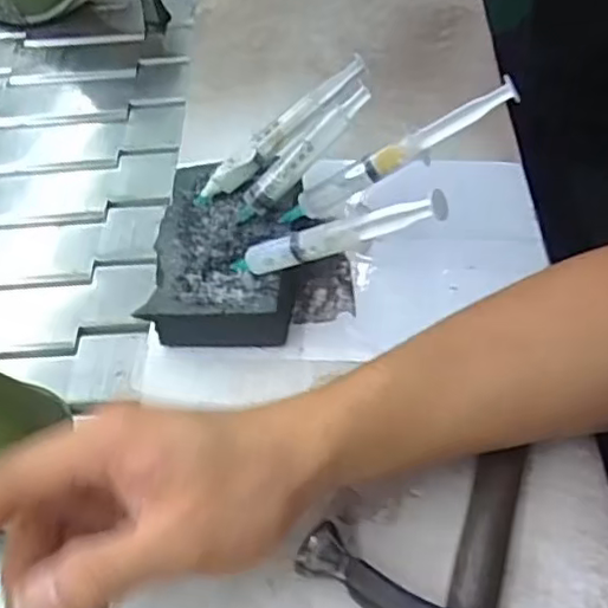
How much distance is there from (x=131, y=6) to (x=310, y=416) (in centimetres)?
58.7

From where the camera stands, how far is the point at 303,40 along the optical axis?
633 millimetres

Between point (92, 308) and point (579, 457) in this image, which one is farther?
point (92, 308)

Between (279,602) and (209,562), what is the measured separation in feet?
0.248

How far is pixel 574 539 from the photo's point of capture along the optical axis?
1.130ft

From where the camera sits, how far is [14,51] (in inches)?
30.89

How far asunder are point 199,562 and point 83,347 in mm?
276

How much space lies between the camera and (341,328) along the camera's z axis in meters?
0.441

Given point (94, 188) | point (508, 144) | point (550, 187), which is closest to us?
point (508, 144)

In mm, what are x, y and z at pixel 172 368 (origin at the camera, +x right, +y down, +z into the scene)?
(-77, 39, 436)

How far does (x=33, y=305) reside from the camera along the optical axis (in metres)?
0.552

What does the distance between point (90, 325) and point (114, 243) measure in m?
0.081

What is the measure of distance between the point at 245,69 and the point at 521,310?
0.365 metres

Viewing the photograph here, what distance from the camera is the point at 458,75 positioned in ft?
1.927

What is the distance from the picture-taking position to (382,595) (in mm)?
321

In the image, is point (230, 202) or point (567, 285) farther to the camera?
point (230, 202)

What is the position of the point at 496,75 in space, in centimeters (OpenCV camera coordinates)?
(15.6, -18.4, 58.4)

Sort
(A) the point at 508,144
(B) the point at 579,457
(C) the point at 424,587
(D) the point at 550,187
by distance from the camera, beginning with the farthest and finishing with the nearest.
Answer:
(D) the point at 550,187
(A) the point at 508,144
(B) the point at 579,457
(C) the point at 424,587

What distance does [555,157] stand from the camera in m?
0.697

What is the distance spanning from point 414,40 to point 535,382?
15.12 inches

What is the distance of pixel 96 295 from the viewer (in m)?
0.553

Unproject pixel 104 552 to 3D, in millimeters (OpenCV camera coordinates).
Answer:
(-73, 92, 271)

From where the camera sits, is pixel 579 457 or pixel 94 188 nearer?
pixel 579 457
